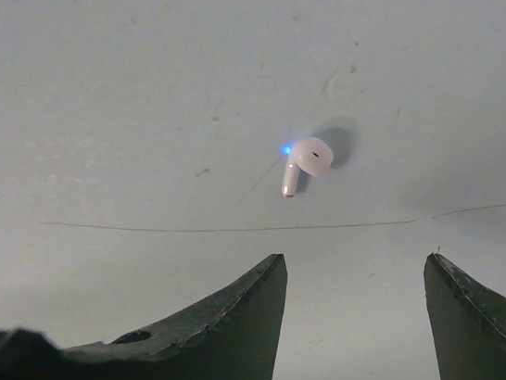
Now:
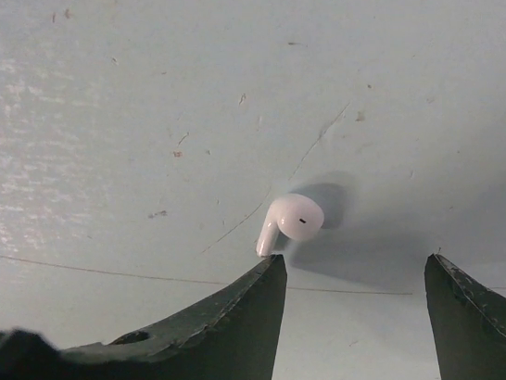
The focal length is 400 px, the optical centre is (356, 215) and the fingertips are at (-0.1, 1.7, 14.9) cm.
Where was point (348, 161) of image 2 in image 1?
[348, 106]
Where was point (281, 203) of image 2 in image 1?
[298, 144]
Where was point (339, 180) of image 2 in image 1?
[343, 122]
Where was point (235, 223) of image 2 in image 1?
[264, 172]
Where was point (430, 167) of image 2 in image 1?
[413, 102]
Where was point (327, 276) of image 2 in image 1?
[344, 210]
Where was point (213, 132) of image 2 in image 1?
[241, 96]
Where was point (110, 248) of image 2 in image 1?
[166, 207]
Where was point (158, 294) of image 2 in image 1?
[207, 245]
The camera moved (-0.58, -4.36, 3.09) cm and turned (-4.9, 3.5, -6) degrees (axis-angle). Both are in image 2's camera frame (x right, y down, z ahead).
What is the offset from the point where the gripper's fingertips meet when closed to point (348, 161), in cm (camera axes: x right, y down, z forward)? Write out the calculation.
Same point in image 1: (348, 106)
Lens distortion: small
With the camera's turn undone = (348, 106) rotated by (4.9, -3.5, 6) degrees = (337, 66)
Disparity in y = 66 − 161 = -95 px
Pixels from centre = 66 − 215 = -149 px
Depth = (focal length × move down − pixels from centre × move ahead) ÷ disparity = (400 × (-4.36) − (-149) × 3.09) ÷ (-95) = (-1744 − (-460.41)) ÷ (-95) = -1283.59 ÷ (-95) = 13.5 cm
Right of the camera = (x − centre x) × depth ÷ focal length = (348 − 356) × 13.5 ÷ 400 = -0.3 cm
Down from the camera = (y − centre y) × depth ÷ focal length = (161 − 215) × 13.5 ÷ 400 = -1.8 cm
Offset = (right, down, depth) − fingertips = (-0.3, -1.8, 13.5) − (-0.1, 1.7, 14.9) = (-0.2, -3.5, -1.4) cm
Between the fingers? no
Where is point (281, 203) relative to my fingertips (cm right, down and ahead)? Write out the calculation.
Same point in image 1: (298, 144)
Lens distortion: small
With the camera's turn undone = (298, 144) rotated by (4.9, -3.5, 6) degrees = (281, 100)
Disparity in y = 100 − 203 = -103 px
Pixels from centre = 100 − 215 = -115 px
Depth = (focal length × move down − pixels from centre × move ahead) ÷ disparity = (400 × (-4.36) − (-115) × 3.09) ÷ (-103) = (-1744 − (-355.35)) ÷ (-103) = -1388.65 ÷ (-103) = 13.5 cm
Right of the camera = (x − centre x) × depth ÷ focal length = (281 − 356) × 13.5 ÷ 400 = -2.5 cm
Down from the camera = (y − centre y) × depth ÷ focal length = (203 − 215) × 13.5 ÷ 400 = -0.4 cm
Offset = (right, down, depth) − fingertips = (-2.5, -0.4, 13.5) − (-0.1, 1.7, 14.9) = (-2.4, -2.1, -1.4) cm
Between the fingers? no
